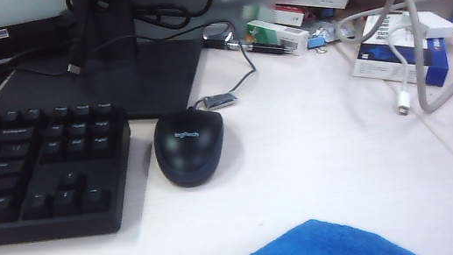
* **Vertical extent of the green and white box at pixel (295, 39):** 2.7cm
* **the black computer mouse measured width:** 5.7cm
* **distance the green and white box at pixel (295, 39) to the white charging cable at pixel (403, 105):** 19.0cm
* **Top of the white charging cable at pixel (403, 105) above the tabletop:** 2.7cm
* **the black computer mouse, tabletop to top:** 3.6cm
